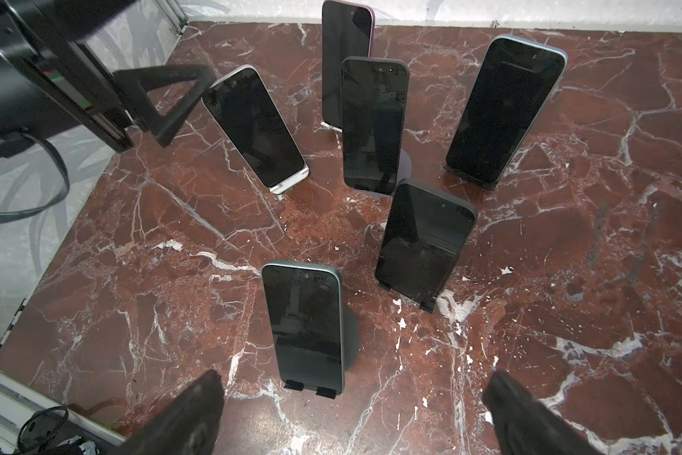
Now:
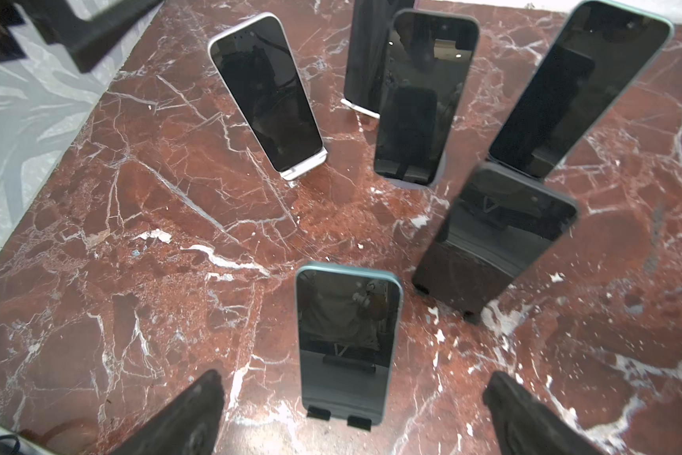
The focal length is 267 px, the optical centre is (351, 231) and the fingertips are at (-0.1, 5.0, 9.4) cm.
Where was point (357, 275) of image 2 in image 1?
[297, 268]
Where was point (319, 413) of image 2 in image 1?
[295, 385]
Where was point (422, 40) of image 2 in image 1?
[365, 80]
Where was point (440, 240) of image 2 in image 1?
[387, 241]
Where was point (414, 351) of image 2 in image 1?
[380, 337]
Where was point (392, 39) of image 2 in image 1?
[342, 80]
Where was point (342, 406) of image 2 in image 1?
[311, 378]
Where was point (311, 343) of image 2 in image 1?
[284, 330]
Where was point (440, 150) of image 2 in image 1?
[394, 166]
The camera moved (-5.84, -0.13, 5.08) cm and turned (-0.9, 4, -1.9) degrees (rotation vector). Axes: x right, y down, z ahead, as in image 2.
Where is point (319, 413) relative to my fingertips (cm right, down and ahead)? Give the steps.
In image 1: (295, 385)
Lens distortion: small
With the camera's turn undone = (295, 385) rotated by (0.9, -4, 1.9) degrees = (271, 380)
Parallax in x = 271 − 319 = -48 px
Pixels from centre = 271 − 351 = -80 px
Depth = (focal length × move right − pixels from centre × move ahead) / parallax = (267 × (-5.84) − (-80) × 5.08) / (-48) = (-1559.28 − (-406.4)) / (-48) = -1152.88 / (-48) = 24.0 cm
Right of the camera ≈ -2.8 cm
Down from the camera ≈ 15.3 cm
From the fingertips = (right, down, depth) − fingertips = (-2.8, 15.3, 24.0) − (-0.1, 5.0, 9.4) = (-2.7, 10.3, 14.6) cm
Is that point where the fingertips would close? no
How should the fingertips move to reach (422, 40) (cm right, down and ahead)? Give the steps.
In image 1: (365, 80)
Lens distortion: small
With the camera's turn undone = (365, 80) rotated by (0.9, -4, 1.9) degrees = (351, 75)
Parallax in x = 351 − 422 = -71 px
Pixels from centre = 351 − 351 = 0 px
Depth = (focal length × move right − pixels from centre × move ahead) / parallax = (267 × (-5.84) − 0 × 5.08) / (-71) = (-1559.28 − 0) / (-71) = -1559.28 / (-71) = 22.0 cm
Right of the camera ≈ 5.9 cm
Down from the camera ≈ -14.7 cm
From the fingertips = (right, down, depth) − fingertips = (5.9, -14.7, 22.0) − (-0.1, 5.0, 9.4) = (6.0, -19.7, 12.6) cm
Is that point where the fingertips would close? no
